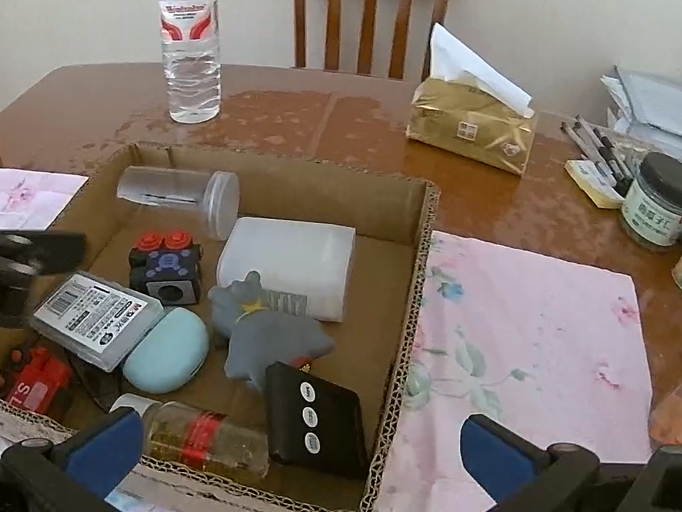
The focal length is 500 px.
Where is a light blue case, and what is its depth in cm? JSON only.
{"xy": [174, 347], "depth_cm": 28.9}
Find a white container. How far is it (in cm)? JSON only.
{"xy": [299, 260], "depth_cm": 31.3}
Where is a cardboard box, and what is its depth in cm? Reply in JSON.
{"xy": [299, 505], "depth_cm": 19.0}
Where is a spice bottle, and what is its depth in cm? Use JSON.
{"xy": [200, 440], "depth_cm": 22.9}
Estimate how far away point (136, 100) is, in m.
0.58
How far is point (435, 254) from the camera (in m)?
0.39
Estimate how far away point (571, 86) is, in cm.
110.2
